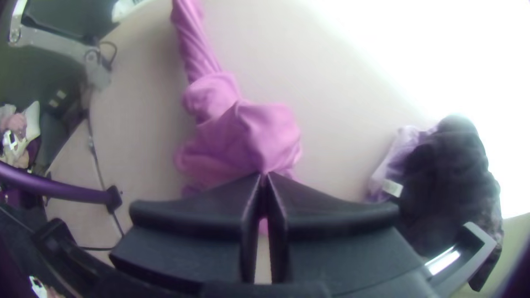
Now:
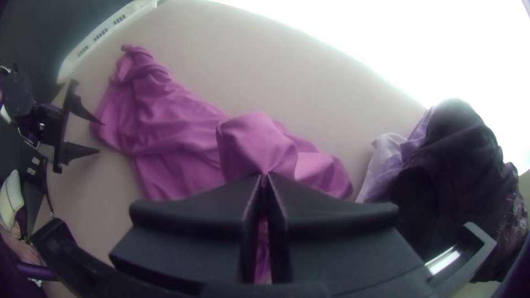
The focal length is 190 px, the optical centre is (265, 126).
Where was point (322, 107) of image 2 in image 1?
[367, 92]
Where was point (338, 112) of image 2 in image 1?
[377, 99]
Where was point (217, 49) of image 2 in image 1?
[290, 24]
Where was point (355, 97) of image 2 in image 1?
[392, 92]
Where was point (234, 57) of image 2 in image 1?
[304, 35]
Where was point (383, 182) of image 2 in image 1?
[402, 154]
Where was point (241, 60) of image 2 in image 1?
[310, 39]
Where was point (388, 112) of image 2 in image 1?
[414, 112]
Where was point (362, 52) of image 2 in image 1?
[404, 59]
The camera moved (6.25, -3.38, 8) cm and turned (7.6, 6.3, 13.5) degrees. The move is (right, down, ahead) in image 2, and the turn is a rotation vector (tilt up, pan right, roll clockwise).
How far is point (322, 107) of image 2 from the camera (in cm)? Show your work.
In image 1: (367, 92)
Lens distortion: too large to triangulate
Estimated depth: about 30.6 cm
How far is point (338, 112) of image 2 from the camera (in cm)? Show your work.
In image 1: (377, 99)
Lens distortion: too large to triangulate
Estimated depth: about 30.2 cm
